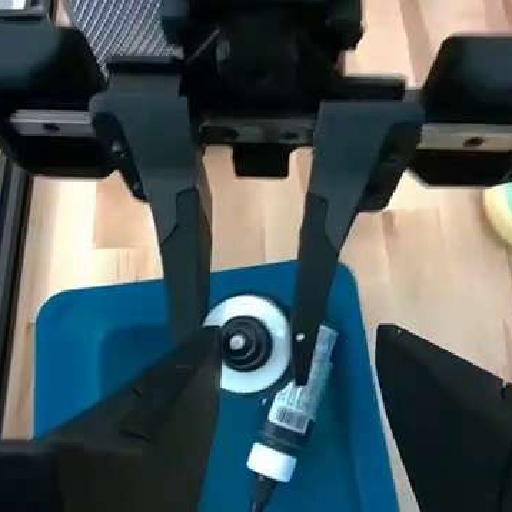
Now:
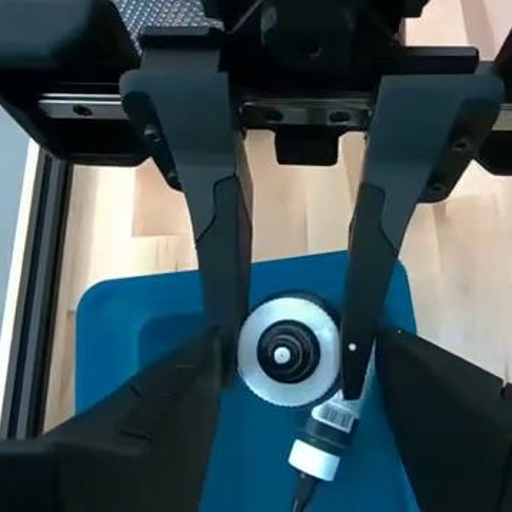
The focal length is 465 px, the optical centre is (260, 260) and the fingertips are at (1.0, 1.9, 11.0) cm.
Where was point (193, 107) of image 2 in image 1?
[157, 127]
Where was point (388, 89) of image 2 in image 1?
[326, 112]
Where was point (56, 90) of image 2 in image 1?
[27, 110]
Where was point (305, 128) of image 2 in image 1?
[259, 145]
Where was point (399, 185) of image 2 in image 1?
[340, 195]
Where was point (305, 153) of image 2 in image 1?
[260, 167]
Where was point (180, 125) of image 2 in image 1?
[145, 142]
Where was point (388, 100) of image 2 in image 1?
[327, 122]
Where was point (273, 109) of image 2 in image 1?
[230, 129]
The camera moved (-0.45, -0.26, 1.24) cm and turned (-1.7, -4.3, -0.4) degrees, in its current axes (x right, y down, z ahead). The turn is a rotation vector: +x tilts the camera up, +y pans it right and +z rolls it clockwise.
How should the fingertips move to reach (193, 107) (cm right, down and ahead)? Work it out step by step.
In image 1: (157, 127)
Lens distortion: small
With the camera's turn undone = (157, 127) rotated by (1.7, 4.3, 0.4) degrees = (193, 113)
Shift in y = 113 - 107 = 6 px, too small to triangulate
Estimated depth ≈ 11.9 cm
Right of the camera = (x - centre x) × depth / focal length = (193 - 260) × 11.9 / 465 = -1.7 cm
Down from the camera = (y - centre y) × depth / focal length = (107 - 260) × 11.9 / 465 = -3.9 cm
Offset = (right, down, depth) - fingertips = (-1.7, -3.9, 11.9) - (1.0, 1.9, 11.0) = (-2.7, -5.8, 0.9) cm
Between the fingers? no
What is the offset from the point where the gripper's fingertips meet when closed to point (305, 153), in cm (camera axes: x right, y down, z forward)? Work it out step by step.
In image 1: (260, 167)
Lens distortion: small
With the camera's turn undone = (260, 167) rotated by (1.7, 4.3, 0.4) degrees = (296, 152)
Shift in x = 296 - 305 = -9 px, too small to triangulate
Estimated depth ≈ 16.8 cm
Right of the camera = (x - centre x) × depth / focal length = (305 - 260) × 16.8 / 465 = 1.6 cm
Down from the camera = (y - centre y) × depth / focal length = (153 - 260) × 16.8 / 465 = -3.9 cm
Offset = (right, down, depth) - fingertips = (1.6, -3.9, 16.8) - (1.0, 1.9, 11.0) = (0.6, -5.8, 5.8) cm
Between the fingers? no
